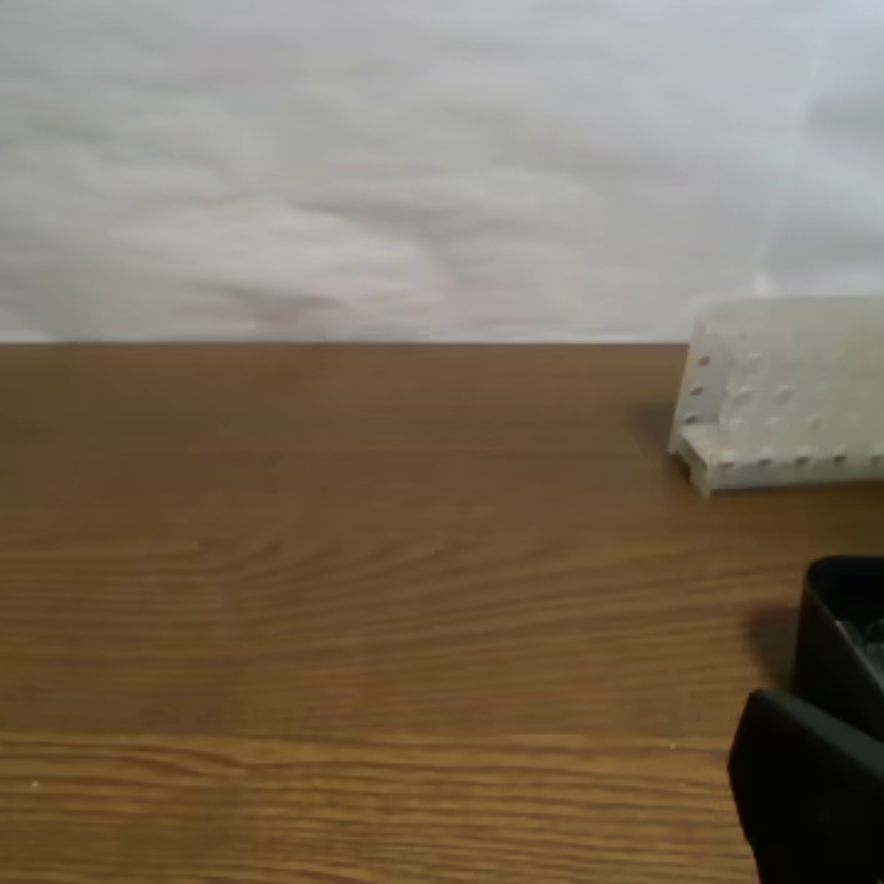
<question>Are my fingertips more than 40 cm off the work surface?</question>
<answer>No</answer>
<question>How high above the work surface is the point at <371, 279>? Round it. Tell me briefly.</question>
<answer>Its height is 5 cm.</answer>
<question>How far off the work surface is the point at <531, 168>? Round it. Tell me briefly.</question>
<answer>Its height is 13 cm.</answer>
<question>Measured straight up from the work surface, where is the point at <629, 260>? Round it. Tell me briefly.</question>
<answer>Its height is 7 cm.</answer>
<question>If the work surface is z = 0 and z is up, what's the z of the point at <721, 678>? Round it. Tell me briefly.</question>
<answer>Its height is 0 cm.</answer>
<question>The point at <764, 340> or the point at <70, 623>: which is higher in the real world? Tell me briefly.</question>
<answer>It's the point at <764, 340>.</answer>
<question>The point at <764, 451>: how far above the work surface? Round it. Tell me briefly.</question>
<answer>It's 2 cm up.</answer>
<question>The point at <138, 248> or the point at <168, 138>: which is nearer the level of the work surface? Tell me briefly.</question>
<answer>The point at <138, 248> is lower.</answer>
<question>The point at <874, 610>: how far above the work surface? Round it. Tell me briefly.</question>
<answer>Its height is 2 cm.</answer>
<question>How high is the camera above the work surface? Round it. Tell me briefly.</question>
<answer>The camera is at 25 cm.</answer>
